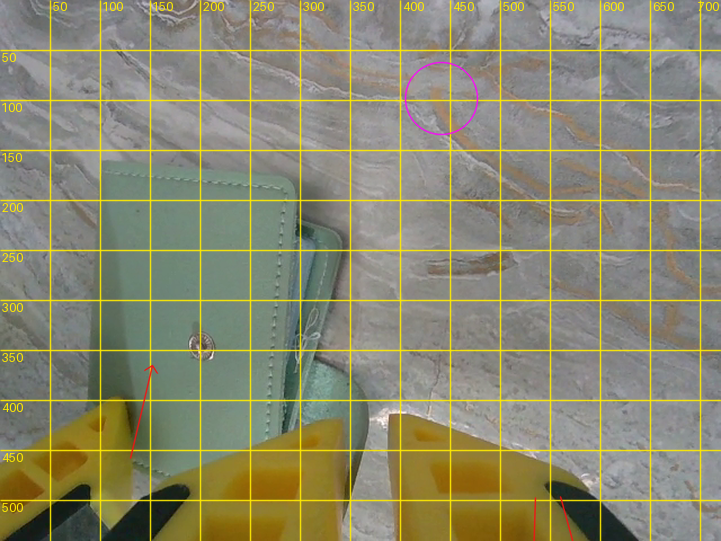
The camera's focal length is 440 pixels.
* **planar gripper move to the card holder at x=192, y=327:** left: 5.1cm; up: 0.2cm
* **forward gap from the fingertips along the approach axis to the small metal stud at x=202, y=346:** 3.7cm
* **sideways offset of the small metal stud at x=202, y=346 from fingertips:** left: 4.8cm
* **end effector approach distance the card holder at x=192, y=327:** 4.0cm
